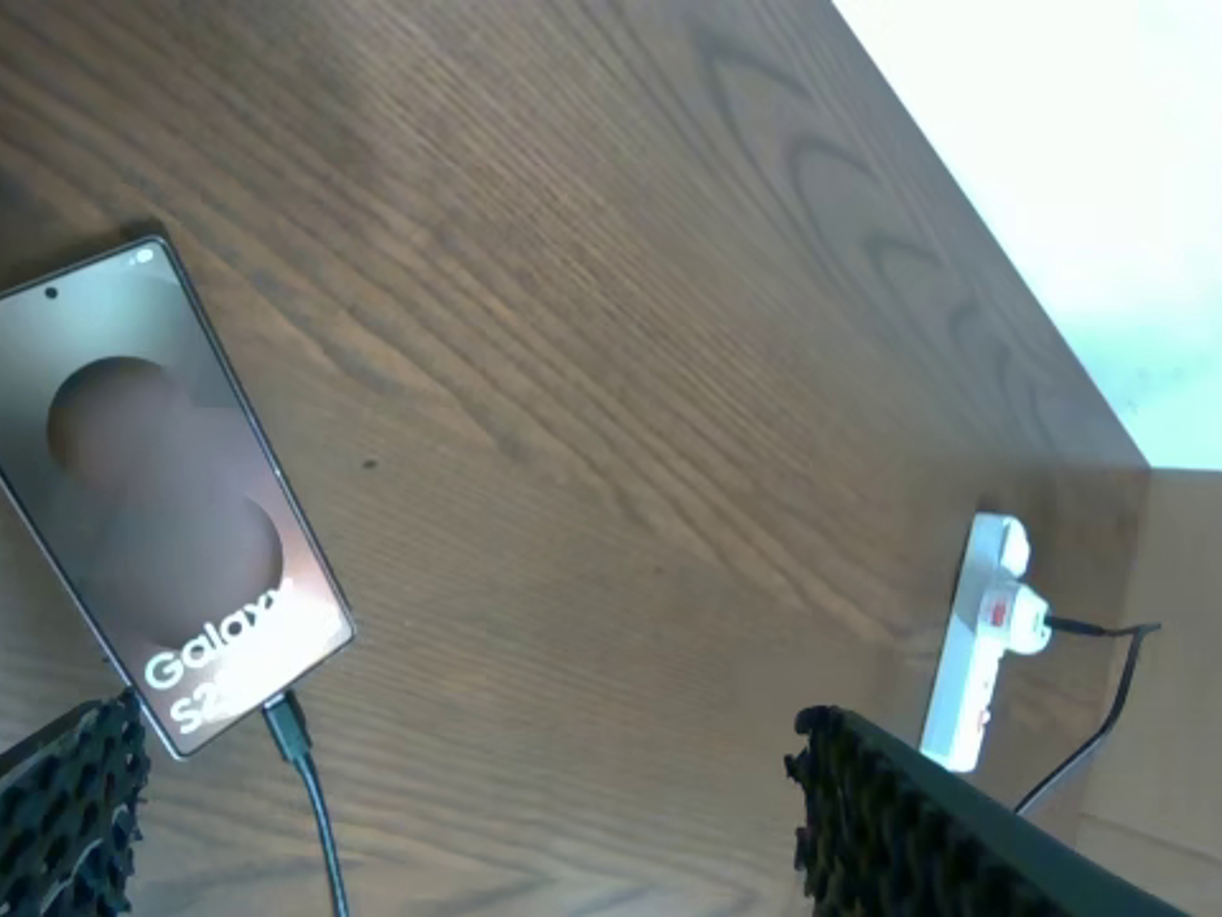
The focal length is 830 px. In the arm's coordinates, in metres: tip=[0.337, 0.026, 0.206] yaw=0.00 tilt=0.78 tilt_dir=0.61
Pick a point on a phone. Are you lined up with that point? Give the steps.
Phone: pixel (82, 370)
Where the gripper would land if it went straight down: (71, 541)
Offset right in the image ≈ 0.003 m
Offset up in the image ≈ 0.053 m
Image right, in the arm's axes = (cos(yaw), sin(yaw)) = (cos(0.00), sin(0.00)) = (1.000, 0.000)
Image up, in the arm's axes = (-sin(yaw), cos(yaw)) = (0.000, 1.000)
Move = offset right * image right + offset up * image up = 0.003 * (1.000, 0.000) + 0.053 * (0.000, 1.000) = (0.003, 0.053) m
New position = tip + move = (0.337, 0.026) + (0.003, 0.053) = (0.340, 0.079) m
Distance to move = sqrt(0.003^2 + 0.053^2) = 0.053 m
Lined up (within 0.02 m)? 0.053 >= 0.02, so no
